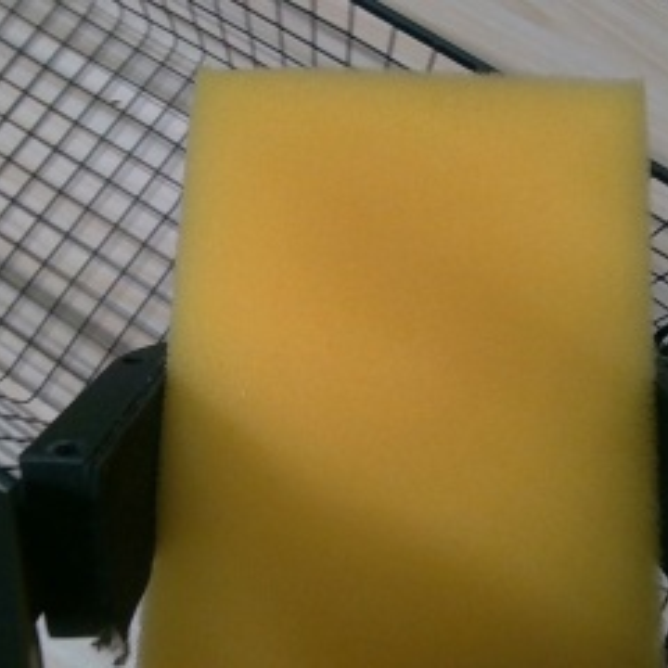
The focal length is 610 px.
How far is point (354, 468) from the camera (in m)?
0.072
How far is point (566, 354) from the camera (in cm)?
7.4
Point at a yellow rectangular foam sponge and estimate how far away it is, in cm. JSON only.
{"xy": [404, 494], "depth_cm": 7.1}
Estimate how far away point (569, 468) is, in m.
0.072
